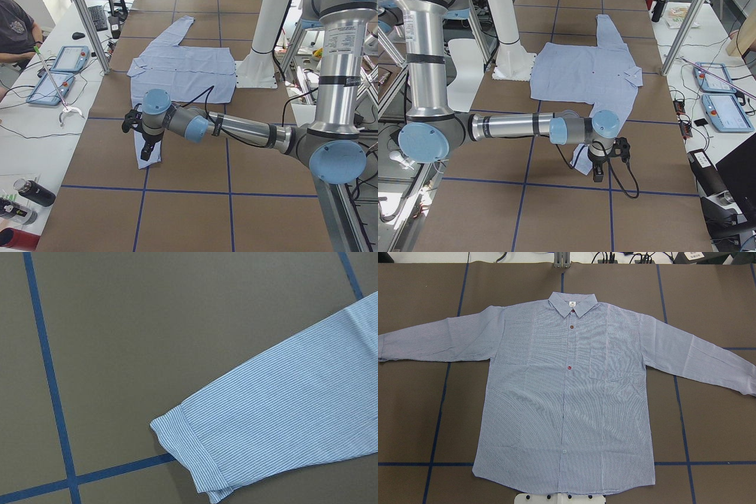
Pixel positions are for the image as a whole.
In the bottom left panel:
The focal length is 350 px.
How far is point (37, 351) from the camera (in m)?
0.43
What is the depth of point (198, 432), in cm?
40.7
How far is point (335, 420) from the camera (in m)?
0.41
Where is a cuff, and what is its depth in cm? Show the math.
Location: (195, 457)
Edges: (163, 415), (221, 500)
Apparent size = √((221 - 163)² + (500 - 415)²) = 103 px
Real size ≈ 11.4 cm
Depth = focal length · real size / apparent size = 350 · 11.4 / 103 = 38.7 cm
